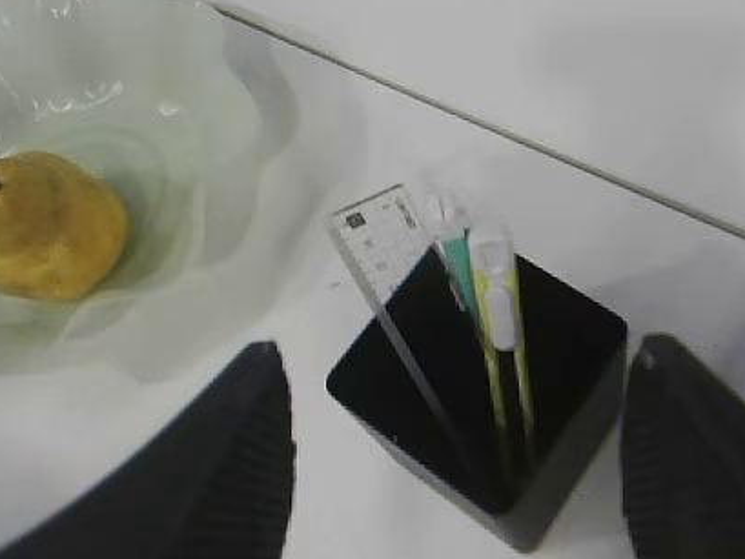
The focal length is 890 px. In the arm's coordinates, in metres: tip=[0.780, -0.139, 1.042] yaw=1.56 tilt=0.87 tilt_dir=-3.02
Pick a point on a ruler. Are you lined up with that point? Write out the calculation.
Ruler: at (392, 275)
Where the gripper would land if lowered vertically: (530, 489)
Offset right in the picture ≈ -0.043 m
Offset up in the picture ≈ 0.068 m
Picture right, in the arm's axes = (cos(yaw), sin(yaw)) = (cos(1.56), sin(1.56)) = (0.011, 1.000)
Picture up, in the arm's axes = (-sin(yaw), cos(yaw)) = (-1.000, 0.011)
Move = offset right * picture right + offset up * picture up = -0.043 * (0.011, 1.000) + 0.068 * (-1.000, 0.011) = (-0.068, -0.042) m
Target = tip + move = (0.780, -0.139) + (-0.068, -0.042) = (0.712, -0.181) m
Distance to move = sqrt((-0.068)^2 + (-0.042)^2) = 0.080 m
Lined up (within 0.02 m)? 0.080 >= 0.02, so no
